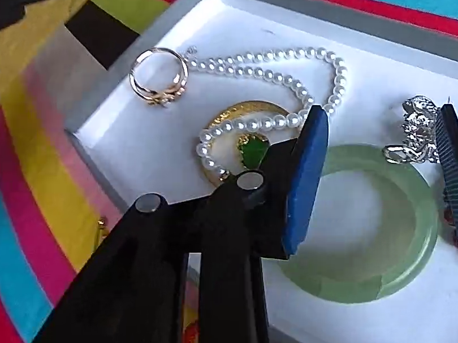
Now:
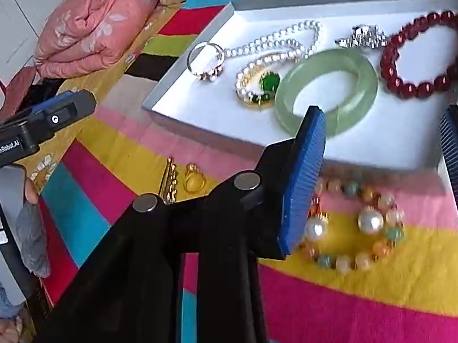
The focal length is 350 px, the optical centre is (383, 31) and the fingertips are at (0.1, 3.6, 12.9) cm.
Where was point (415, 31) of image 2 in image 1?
out of view
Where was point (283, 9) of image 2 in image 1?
[287, 12]
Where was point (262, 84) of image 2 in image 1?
[240, 154]
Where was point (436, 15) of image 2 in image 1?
out of view
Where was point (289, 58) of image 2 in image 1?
[291, 125]
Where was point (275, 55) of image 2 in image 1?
[267, 113]
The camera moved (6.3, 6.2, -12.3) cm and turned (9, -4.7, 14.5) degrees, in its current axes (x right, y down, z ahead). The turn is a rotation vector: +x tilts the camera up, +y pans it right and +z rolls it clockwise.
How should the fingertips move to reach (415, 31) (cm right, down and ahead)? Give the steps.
Match in image 1: out of view, so can't triangulate
Depth ≈ 27.8 cm
Right of the camera = (x − centre x) × depth ÷ focal length = (415 − 383) × 27.8 ÷ 350 = 2.5 cm
Down from the camera = (y − centre y) × depth ÷ focal length = (31 − 31) × 27.8 ÷ 350 = 0.0 cm
Offset = (right, down, depth) − fingertips = (2.5, 0.0, 27.8) − (0.1, 3.6, 12.9) = (2.4, -3.6, 14.9) cm
Between the fingers? no
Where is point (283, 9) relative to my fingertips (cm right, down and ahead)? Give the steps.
Match in image 1: (287, 12)
Lens distortion: small
Without the rotation = (287, 12) rotated by (-9, 4.7, -14.5) degrees = (322, 87)
Shift in y = 87 − 9 = 78 px
Pixels from centre = 87 − 31 = 56 px
Depth = (focal length × move down − pixels from centre × move ahead) ÷ shift = (350 × 6.2 − 56 × (-12.3)) ÷ 78 = (2170 − (-688.8)) ÷ 78 = 2858.8 ÷ 78 = 36.7 cm
Right of the camera ≈ -10.9 cm
Down from the camera ≈ -2.4 cm
Offset = (right, down, depth) − fingertips = (-10.9, -2.4, 36.7) − (0.1, 3.6, 12.9) = (-11.0, -6.0, 23.8) cm
Between the fingers? no
